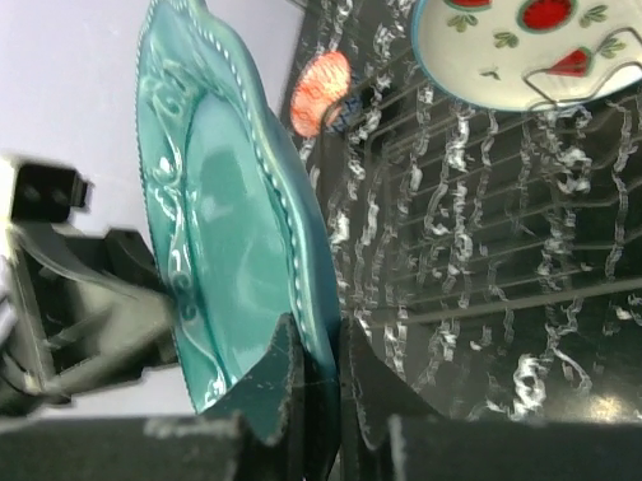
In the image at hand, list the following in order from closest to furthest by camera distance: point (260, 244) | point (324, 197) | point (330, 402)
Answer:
point (330, 402) → point (260, 244) → point (324, 197)

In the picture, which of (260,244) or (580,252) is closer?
(260,244)

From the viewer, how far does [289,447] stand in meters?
0.073

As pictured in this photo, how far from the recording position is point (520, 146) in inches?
19.24

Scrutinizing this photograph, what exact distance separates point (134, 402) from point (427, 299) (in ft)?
1.742

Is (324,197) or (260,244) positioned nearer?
(260,244)

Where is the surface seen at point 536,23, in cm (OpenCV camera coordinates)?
(16.3, -16.3, 37.6)

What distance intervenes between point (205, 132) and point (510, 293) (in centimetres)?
35.4

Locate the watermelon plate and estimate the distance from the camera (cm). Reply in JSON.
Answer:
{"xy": [567, 15], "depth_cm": 36.7}

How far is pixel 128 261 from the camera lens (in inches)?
12.51

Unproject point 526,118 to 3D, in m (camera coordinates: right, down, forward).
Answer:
(0.203, -0.120, 0.490)

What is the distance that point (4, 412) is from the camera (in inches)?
13.05

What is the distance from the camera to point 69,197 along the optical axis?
341 millimetres

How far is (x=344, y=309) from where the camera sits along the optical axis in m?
0.632

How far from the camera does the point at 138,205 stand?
0.763 meters

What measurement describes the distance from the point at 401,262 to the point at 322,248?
475 mm

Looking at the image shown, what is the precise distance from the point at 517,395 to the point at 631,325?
0.113 meters

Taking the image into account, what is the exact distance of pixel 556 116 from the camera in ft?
1.532
